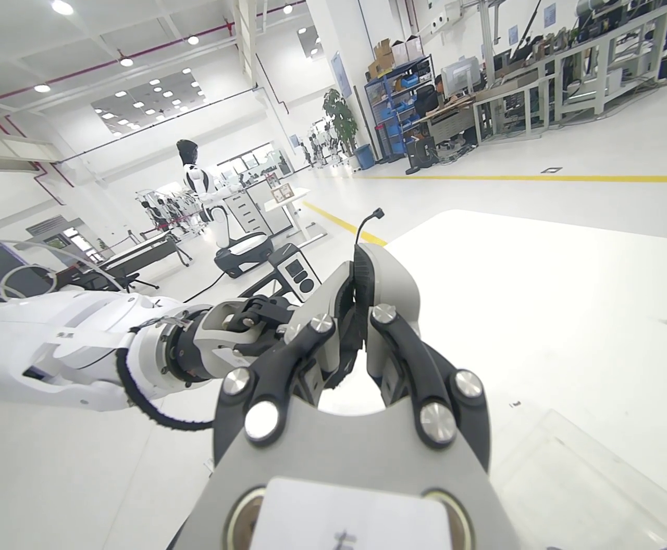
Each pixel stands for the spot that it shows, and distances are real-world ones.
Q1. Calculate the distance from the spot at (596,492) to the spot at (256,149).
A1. approx. 678.2 centimeters

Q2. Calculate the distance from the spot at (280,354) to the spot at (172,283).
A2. approx. 445.3 centimeters

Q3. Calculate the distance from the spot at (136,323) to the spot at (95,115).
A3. approx. 766.1 centimeters

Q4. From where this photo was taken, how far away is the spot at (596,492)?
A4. approx. 19.1 centimeters

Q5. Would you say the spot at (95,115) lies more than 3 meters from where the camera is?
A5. yes

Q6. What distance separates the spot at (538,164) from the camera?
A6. approx. 234.8 centimeters

